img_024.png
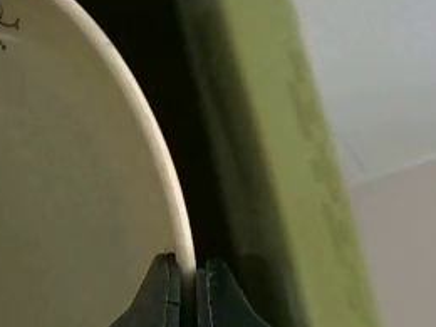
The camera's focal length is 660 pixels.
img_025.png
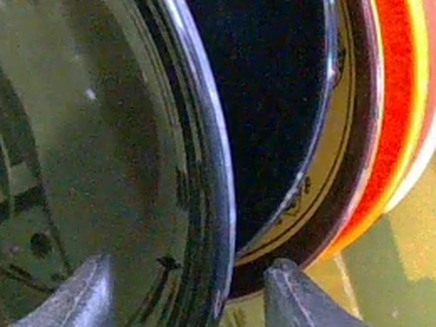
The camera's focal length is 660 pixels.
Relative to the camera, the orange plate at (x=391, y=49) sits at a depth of 16.9 cm.
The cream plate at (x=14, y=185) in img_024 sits 17.6 cm from the camera.
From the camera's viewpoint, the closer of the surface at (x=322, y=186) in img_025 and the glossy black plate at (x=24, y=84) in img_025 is the glossy black plate at (x=24, y=84) in img_025.
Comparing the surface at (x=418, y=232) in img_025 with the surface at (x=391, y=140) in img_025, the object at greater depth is the surface at (x=418, y=232) in img_025.
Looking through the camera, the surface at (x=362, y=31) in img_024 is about 55.3 cm away.
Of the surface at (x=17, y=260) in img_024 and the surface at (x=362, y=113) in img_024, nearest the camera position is the surface at (x=17, y=260) in img_024.
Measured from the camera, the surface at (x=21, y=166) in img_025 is 15.6 cm away.
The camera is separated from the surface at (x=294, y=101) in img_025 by 14.1 cm.
